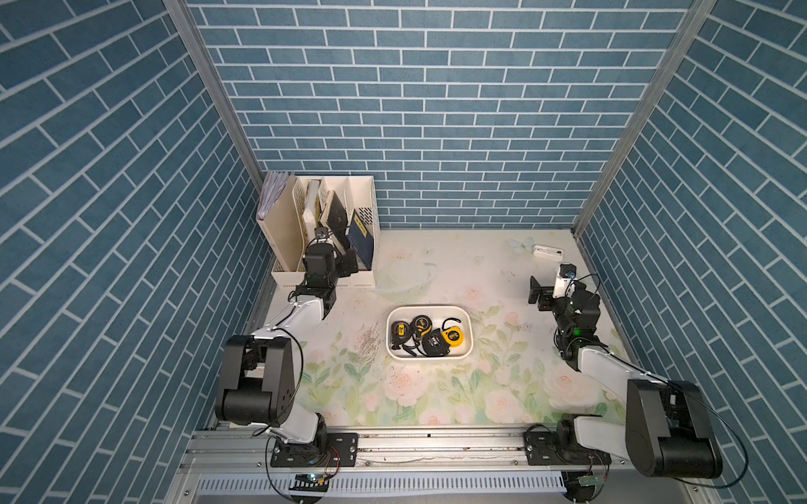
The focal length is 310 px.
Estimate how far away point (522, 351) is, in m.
0.915
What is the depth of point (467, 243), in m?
1.210
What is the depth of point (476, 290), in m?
1.052
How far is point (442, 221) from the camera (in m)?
1.244
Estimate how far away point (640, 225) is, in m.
0.930
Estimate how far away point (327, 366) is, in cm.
88.6
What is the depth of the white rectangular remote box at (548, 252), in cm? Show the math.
Edges: (532, 248), (563, 256)
Real size ≈ 11.5 cm
Apparent size = √((563 - 532)² + (256 - 248)²) = 32 px
Distance from the camera = focal length · real size / apparent size = 310 · 11.5 / 32 = 111.4 cm
